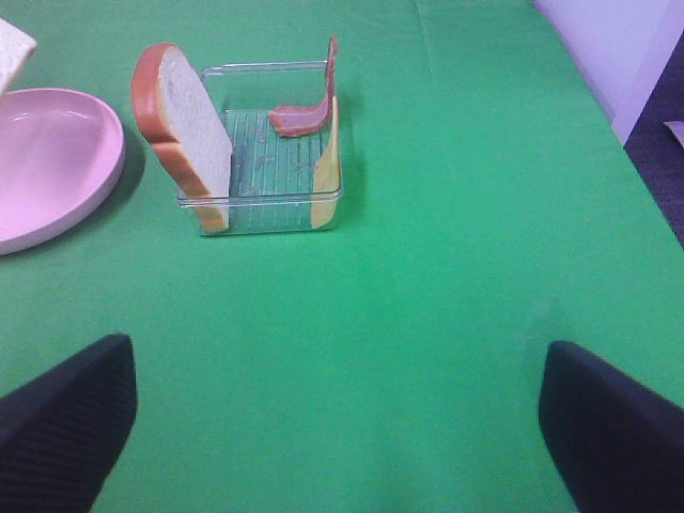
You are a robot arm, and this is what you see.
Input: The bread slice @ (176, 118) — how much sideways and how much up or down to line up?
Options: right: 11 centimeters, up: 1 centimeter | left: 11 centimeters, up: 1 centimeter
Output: left: 11 centimeters, up: 1 centimeter
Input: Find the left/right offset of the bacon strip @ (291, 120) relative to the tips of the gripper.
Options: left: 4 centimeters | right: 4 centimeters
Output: left: 4 centimeters
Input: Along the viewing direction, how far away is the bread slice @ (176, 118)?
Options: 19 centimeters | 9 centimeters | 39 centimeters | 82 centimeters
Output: 39 centimeters
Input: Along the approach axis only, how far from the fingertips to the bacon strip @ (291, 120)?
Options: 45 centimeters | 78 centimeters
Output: 45 centimeters
